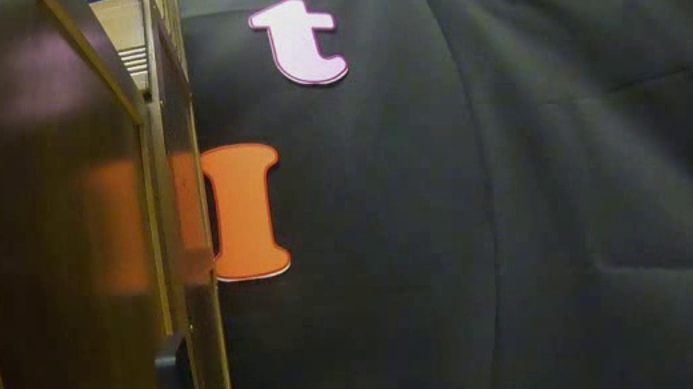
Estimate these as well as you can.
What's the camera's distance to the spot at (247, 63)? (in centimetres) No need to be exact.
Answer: I'd say 84 centimetres.
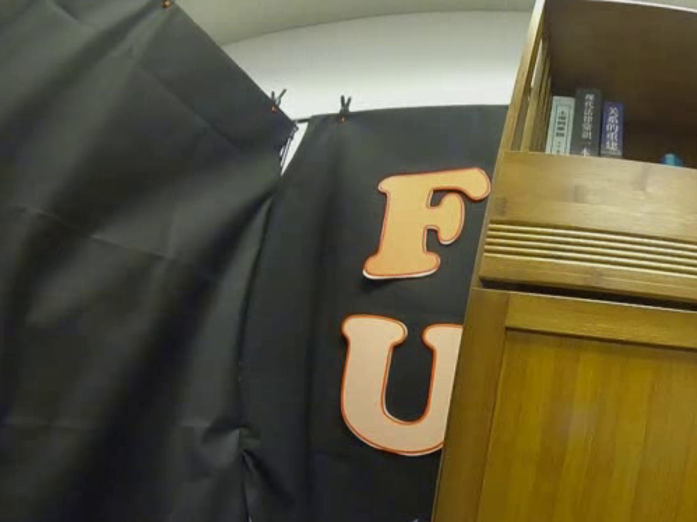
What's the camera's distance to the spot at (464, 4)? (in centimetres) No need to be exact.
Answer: I'd say 186 centimetres.
